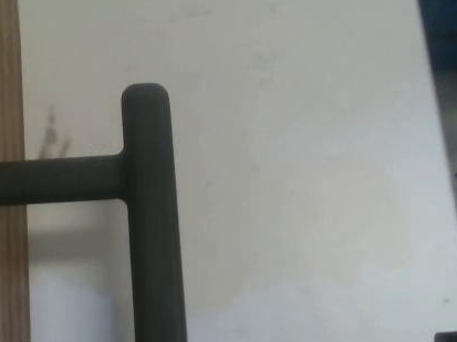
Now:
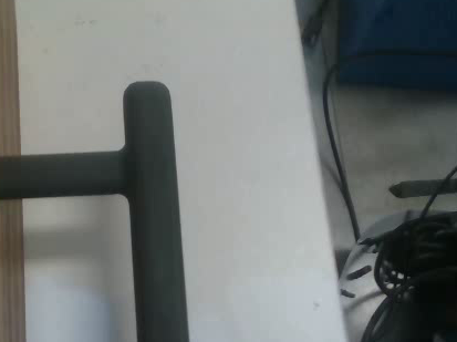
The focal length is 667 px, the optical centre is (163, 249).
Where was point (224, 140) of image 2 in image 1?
[346, 127]
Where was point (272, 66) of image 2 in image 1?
[395, 50]
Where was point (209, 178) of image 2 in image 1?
[332, 167]
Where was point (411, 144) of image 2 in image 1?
out of view
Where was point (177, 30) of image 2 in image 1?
[295, 14]
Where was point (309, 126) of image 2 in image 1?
[435, 112]
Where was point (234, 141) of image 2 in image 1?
[356, 128]
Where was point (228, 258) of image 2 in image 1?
[354, 249]
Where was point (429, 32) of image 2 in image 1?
out of view
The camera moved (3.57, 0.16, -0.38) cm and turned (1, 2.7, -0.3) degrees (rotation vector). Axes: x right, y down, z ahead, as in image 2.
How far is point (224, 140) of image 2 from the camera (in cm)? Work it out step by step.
Match in image 1: (346, 127)
Lens distortion: small
Without the rotation = (346, 127) rotated by (-1, -2.7, 0.3) degrees = (313, 141)
Parallax in x = 313 - 224 = 89 px
Pixels from centre = 313 - 163 = 150 px
Depth = (focal length × move right - pixels from centre × move ahead) / parallax = (667 × 3.57 - 150 × (-0.38)) / 89 = (2381.19 - (-57)) / 89 = 2438.19 / 89 = 27.4 cm
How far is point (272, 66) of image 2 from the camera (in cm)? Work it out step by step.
Match in image 1: (395, 50)
Lens distortion: small
Without the rotation = (395, 50) rotated by (-1, -2.7, 0.3) degrees = (360, 67)
Parallax in x = 360 - 272 = 88 px
Pixels from centre = 360 - 163 = 197 px
Depth = (focal length × move right - pixels from centre × move ahead) / parallax = (667 × 3.57 - 197 × (-0.38)) / 88 = (2381.19 - (-74.86)) / 88 = 2456.05 / 88 = 27.9 cm
